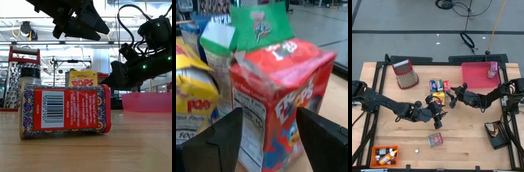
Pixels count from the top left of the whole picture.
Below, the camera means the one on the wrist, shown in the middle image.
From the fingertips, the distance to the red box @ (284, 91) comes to 3.2 centimeters.
